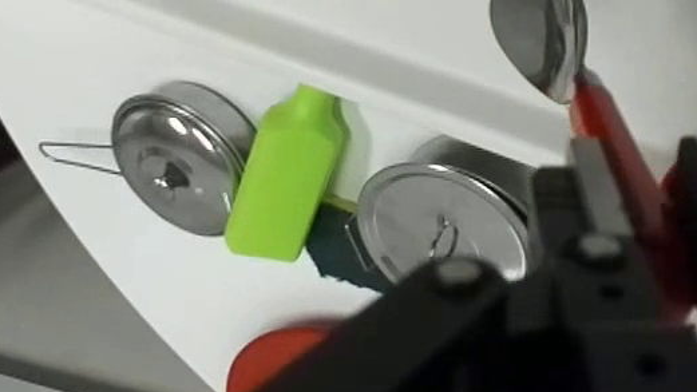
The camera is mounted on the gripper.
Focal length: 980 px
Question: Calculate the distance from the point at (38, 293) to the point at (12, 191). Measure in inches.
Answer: roughly 8.6in

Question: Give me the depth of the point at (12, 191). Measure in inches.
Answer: The depth is 64.3in.

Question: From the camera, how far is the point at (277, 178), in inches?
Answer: 19.9in or so.

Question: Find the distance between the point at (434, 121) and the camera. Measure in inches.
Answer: 17.7in.

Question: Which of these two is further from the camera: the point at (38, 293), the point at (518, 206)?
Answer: The point at (38, 293).

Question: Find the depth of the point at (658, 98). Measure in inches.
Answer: It's about 16.0in away.

